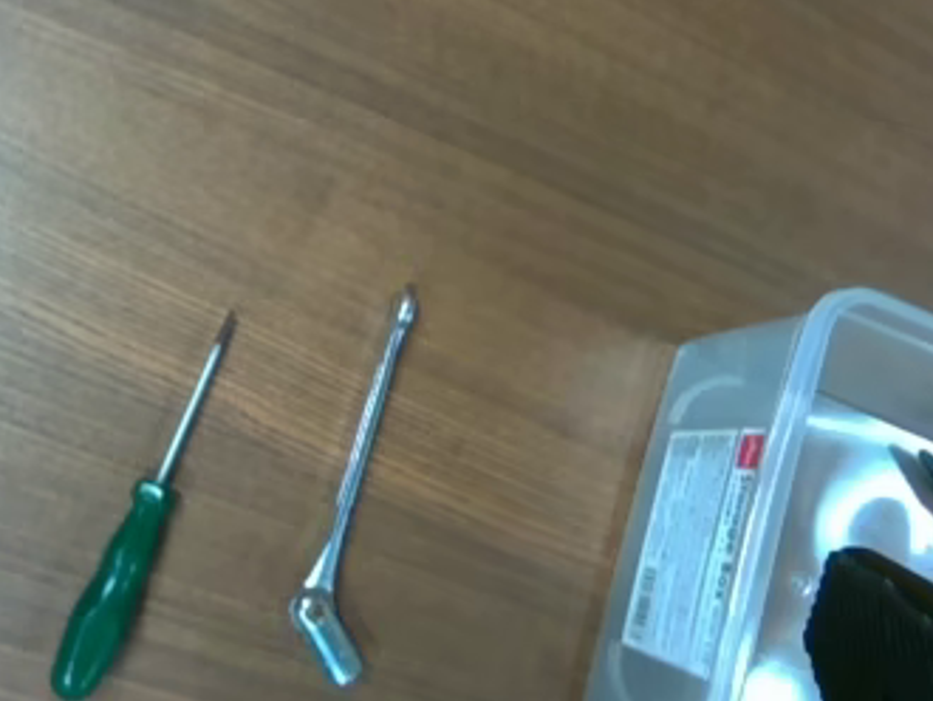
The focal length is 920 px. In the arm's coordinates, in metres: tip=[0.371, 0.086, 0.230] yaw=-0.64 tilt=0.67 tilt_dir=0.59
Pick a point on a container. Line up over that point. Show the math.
Container: at (810, 397)
Where the gripper would land: (206, 469)
Offset right in the picture ≈ 0.180 m
Offset up in the picture ≈ 0.027 m
Picture right, in the arm's axes = (cos(yaw), sin(yaw)) = (cos(-0.64), sin(-0.64)) = (0.802, -0.597)
Picture up, in the arm's axes = (-sin(yaw), cos(yaw)) = (0.597, 0.802)
Move = offset right * picture right + offset up * picture up = 0.180 * (0.802, -0.597) + 0.027 * (0.597, 0.802) = (0.160, -0.086) m
Goal = tip + move = (0.371, 0.086) + (0.160, -0.086) = (0.531, 0.000) m
Distance to move = sqrt(0.160^2 + (-0.086)^2) = 0.182 m
Already lined up (within 0.02 m)? 0.182 >= 0.02, so no
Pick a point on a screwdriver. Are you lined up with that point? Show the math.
Screwdriver: at (97, 628)
Where the gripper would land: (206, 469)
Offset right in the picture ≈ -0.034 m
Offset up in the picture ≈ -0.051 m
Picture right, in the arm's axes = (cos(yaw), sin(yaw)) = (cos(-0.64), sin(-0.64)) = (0.802, -0.597)
Picture up, in the arm's axes = (-sin(yaw), cos(yaw)) = (0.597, 0.802)
Move = offset right * picture right + offset up * picture up = -0.034 * (0.802, -0.597) + (-0.051) * (0.597, 0.802) = (-0.058, -0.021) m
Goal = tip + move = (0.371, 0.086) + (-0.058, -0.021) = (0.313, 0.065) m
Distance to move = sqrt((-0.058)^2 + (-0.021)^2) = 0.062 m
Lined up (within 0.02 m)? 0.062 >= 0.02, so no
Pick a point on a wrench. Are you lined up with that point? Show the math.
Wrench: at (312, 606)
Where the gripper would land: (206, 469)
Offset right in the picture ≈ 0.039 m
Offset up in the picture ≈ -0.048 m
Picture right, in the arm's axes = (cos(yaw), sin(yaw)) = (cos(-0.64), sin(-0.64)) = (0.802, -0.597)
Picture up, in the arm's axes = (-sin(yaw), cos(yaw)) = (0.597, 0.802)
Move = offset right * picture right + offset up * picture up = 0.039 * (0.802, -0.597) + (-0.048) * (0.597, 0.802) = (0.003, -0.062) m
Goal = tip + move = (0.371, 0.086) + (0.003, -0.062) = (0.374, 0.024) m
Distance to move = sqrt(0.003^2 + (-0.062)^2) = 0.062 m
Lined up (within 0.02 m)? 0.062 >= 0.02, so no
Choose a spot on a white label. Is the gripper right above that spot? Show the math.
White label: at (696, 515)
Where the gripper would land: (206, 469)
Offset right in the picture ≈ 0.162 m
Offset up in the picture ≈ -0.014 m
Picture right, in the arm's axes = (cos(yaw), sin(yaw)) = (cos(-0.64), sin(-0.64)) = (0.802, -0.597)
Picture up, in the arm's axes = (-sin(yaw), cos(yaw)) = (0.597, 0.802)
Move = offset right * picture right + offset up * picture up = 0.162 * (0.802, -0.597) + (-0.014) * (0.597, 0.802) = (0.122, -0.108) m
Goal = tip + move = (0.371, 0.086) + (0.122, -0.108) = (0.493, -0.022) m
Distance to move = sqrt(0.122^2 + (-0.108)^2) = 0.163 m
Lined up (within 0.02 m)? 0.163 >= 0.02, so no
